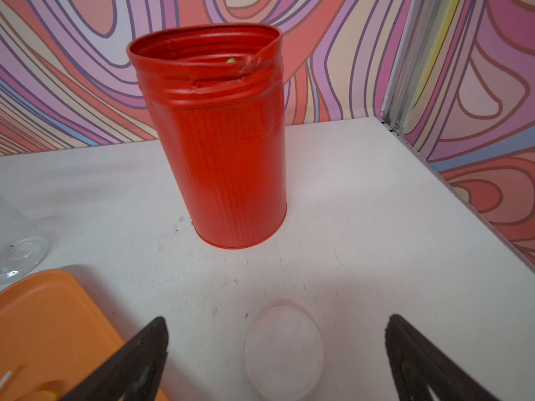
Question: Work out how much the end effector should move sideways and vertically to point at the white lid near (284, 346). In mm, please. Count left and down as positive.
Answer: (-3, +62)

Question: Distance and direction, both horizontal and vertical, from the gripper's aim to the red can near (208, 70) (mm)? Count left and down as positive.
Answer: (+39, -92)

Question: how much further does the gripper need to advance to be level with the red can near (208, 70)
In mm, please.
Answer: 74

Question: Is the gripper going to be short of the white lid near (284, 346) even after moving 10 mm in the direction it points? Yes or no?
Answer: Yes.

